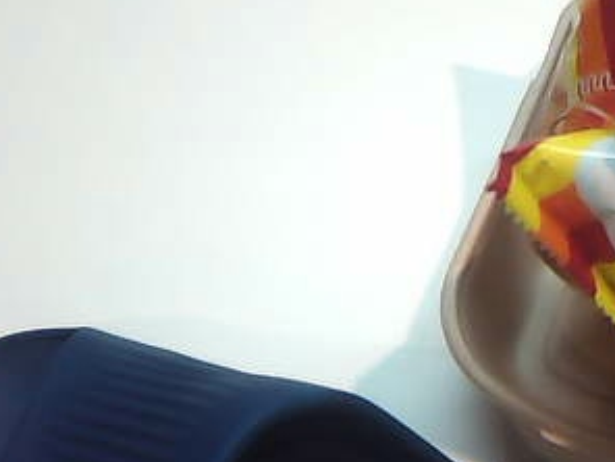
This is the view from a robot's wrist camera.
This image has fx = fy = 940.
Input: When you look at this picture and think about how far things are from the camera, which would you say is nearer, the spot at (254, 381) or the spot at (140, 227)? Answer in a sentence.
Output: Between the spot at (140, 227) and the spot at (254, 381), the nearer to the camera turns out to be the spot at (254, 381).
Input: When you look at this picture and think about how far things are from the camera, which would you say is nearer, the spot at (445, 136) or the spot at (235, 396)? Answer in a sentence.
Output: Between the spot at (235, 396) and the spot at (445, 136), the nearer to the camera turns out to be the spot at (235, 396).
Input: Could you check if the spot at (451, 21) is closer to the camera than 20 cm? (Y/N)
Output: N
Input: the depth at the spot at (466, 173)? Answer in a sentence.
Output: In this image, the depth of the spot at (466, 173) is roughly 37.7 cm.
